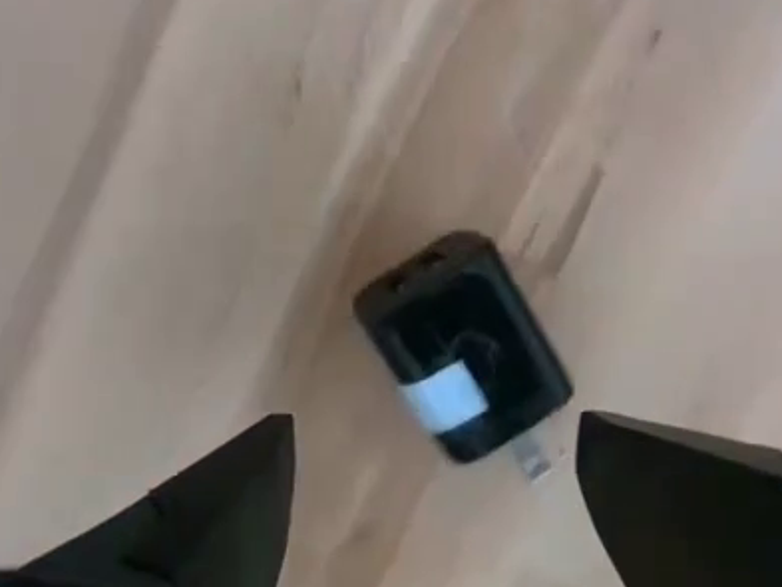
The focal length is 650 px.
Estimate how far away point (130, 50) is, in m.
0.138
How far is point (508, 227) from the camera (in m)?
0.156
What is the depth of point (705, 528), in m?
0.076
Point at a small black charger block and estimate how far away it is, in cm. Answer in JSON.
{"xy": [440, 311], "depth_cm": 12.7}
